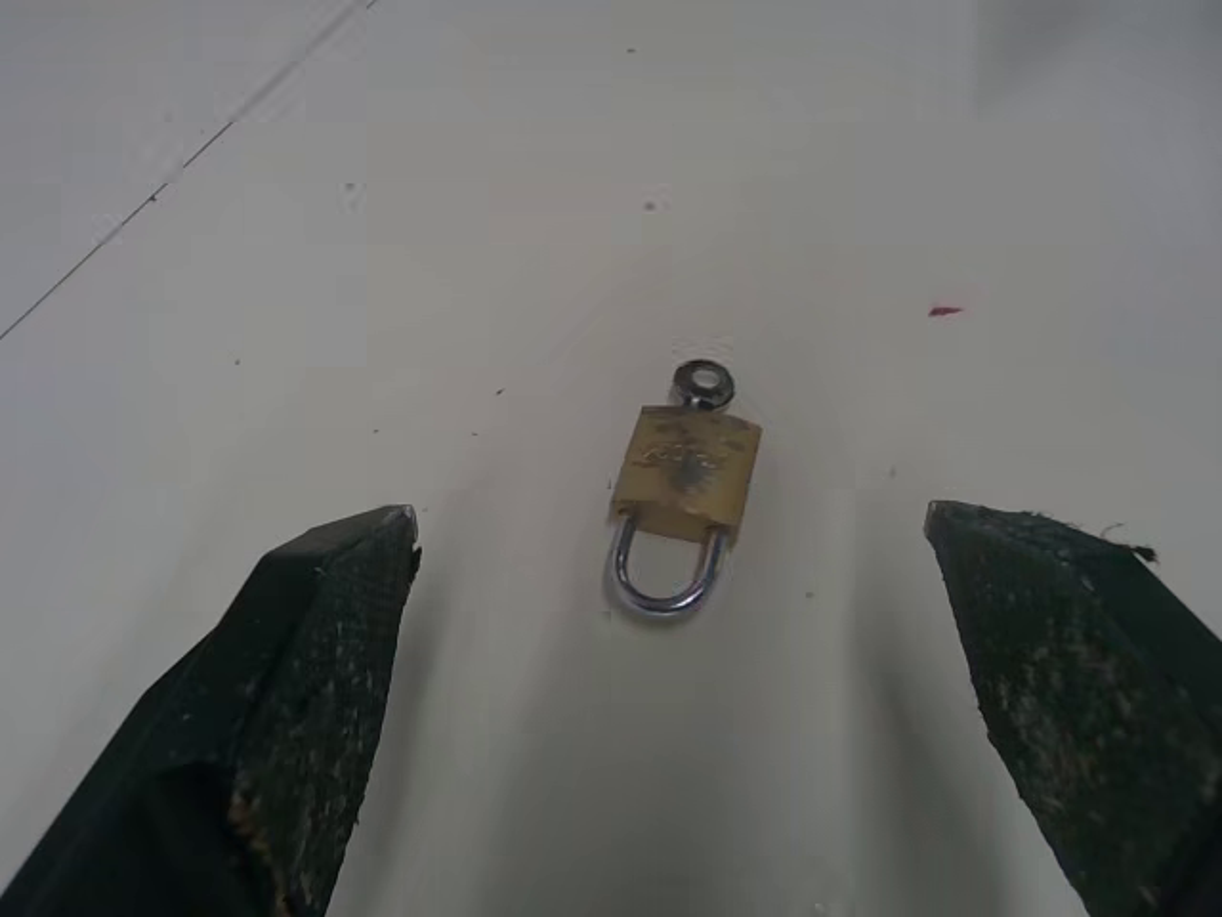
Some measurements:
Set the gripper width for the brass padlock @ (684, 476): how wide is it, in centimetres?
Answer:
about 2.2cm
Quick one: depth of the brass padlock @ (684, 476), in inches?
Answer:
about 5.1in
